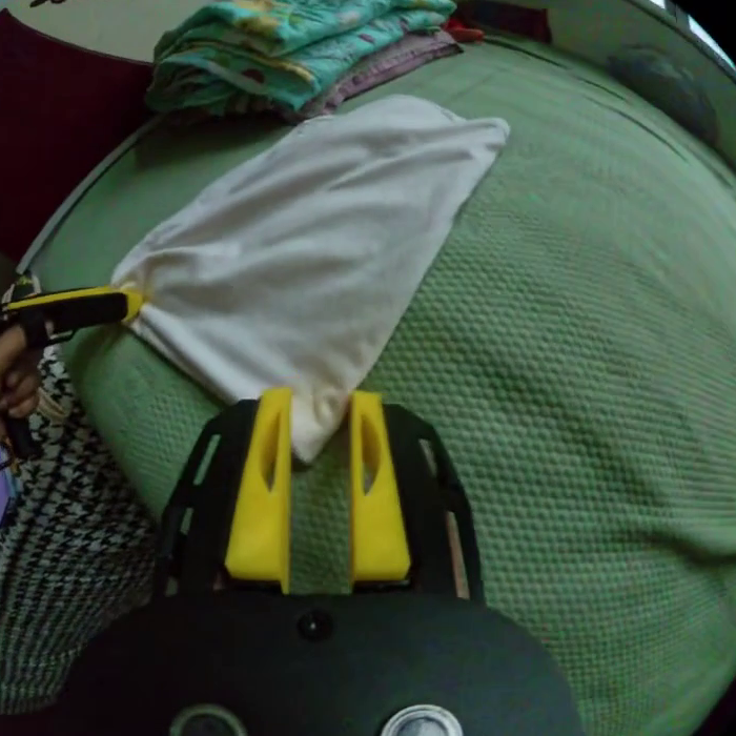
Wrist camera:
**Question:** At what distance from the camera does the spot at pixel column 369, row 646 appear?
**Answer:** 1.4 inches

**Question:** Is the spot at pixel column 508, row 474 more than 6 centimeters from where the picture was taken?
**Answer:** Yes

